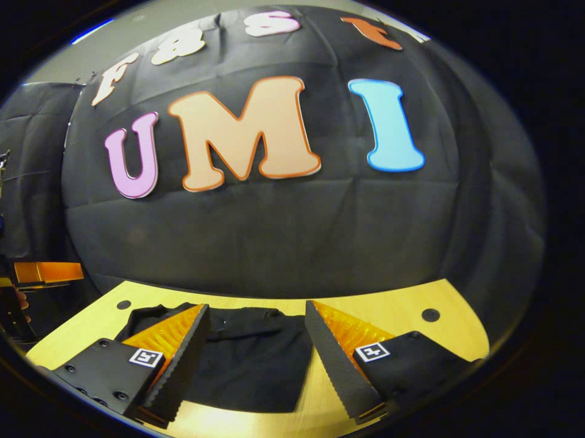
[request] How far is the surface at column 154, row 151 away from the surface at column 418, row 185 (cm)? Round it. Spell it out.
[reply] Seventy-two centimetres
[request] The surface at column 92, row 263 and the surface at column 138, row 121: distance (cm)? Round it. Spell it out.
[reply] Seventy-three centimetres
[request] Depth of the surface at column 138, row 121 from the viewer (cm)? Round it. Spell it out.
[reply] Forty-two centimetres
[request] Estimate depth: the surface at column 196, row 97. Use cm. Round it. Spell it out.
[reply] Forty centimetres
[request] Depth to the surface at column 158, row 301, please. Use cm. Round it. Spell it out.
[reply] Forty-three centimetres
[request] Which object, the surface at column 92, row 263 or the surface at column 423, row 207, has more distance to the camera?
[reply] The surface at column 92, row 263
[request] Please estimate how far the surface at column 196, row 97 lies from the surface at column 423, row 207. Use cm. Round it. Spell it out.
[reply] Sixty-seven centimetres
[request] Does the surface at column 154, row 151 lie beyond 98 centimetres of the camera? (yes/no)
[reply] No
